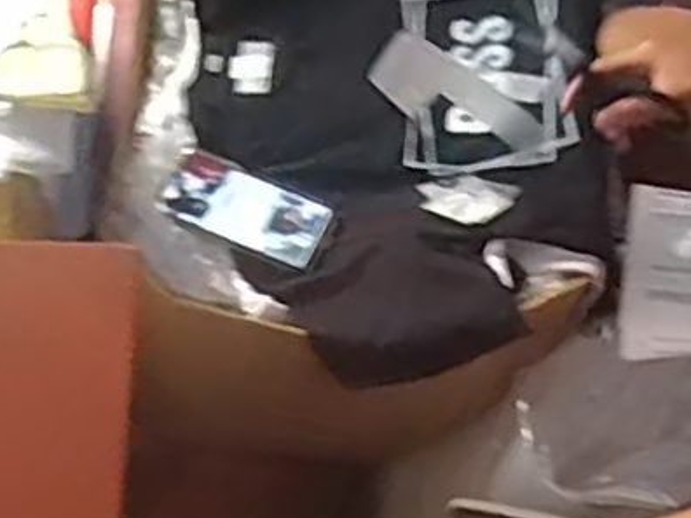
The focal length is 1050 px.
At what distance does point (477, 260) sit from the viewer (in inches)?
38.64

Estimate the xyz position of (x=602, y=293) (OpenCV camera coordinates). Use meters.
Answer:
(0.235, 0.034, 0.982)

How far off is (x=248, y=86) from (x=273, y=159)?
83 mm

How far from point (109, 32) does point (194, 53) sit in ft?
0.314

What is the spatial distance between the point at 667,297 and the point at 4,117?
55.0 cm

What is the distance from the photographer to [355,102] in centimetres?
112.7

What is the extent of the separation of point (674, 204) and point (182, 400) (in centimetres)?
62.9

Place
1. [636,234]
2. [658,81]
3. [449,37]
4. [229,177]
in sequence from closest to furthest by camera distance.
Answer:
1. [636,234]
2. [658,81]
3. [229,177]
4. [449,37]

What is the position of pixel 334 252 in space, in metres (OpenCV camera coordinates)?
(-0.012, -0.006, 1.027)

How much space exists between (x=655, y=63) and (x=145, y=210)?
19.37 inches

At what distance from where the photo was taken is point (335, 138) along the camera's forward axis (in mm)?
1124

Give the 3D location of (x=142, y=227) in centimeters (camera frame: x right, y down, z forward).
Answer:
(-20.1, -3.1, 102.8)

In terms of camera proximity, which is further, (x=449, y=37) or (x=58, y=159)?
(x=449, y=37)

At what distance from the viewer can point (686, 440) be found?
100.4cm

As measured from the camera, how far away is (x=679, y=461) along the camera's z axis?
0.976 metres

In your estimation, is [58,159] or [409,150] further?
[409,150]

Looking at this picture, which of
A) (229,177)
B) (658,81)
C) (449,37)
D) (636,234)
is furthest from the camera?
(449,37)

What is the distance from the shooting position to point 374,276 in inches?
38.61

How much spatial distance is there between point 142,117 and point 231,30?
14.1 centimetres

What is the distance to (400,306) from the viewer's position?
956 mm

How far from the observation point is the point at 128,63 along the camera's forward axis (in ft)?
3.737

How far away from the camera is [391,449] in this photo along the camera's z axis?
4.094ft

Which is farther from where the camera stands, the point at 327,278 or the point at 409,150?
the point at 409,150
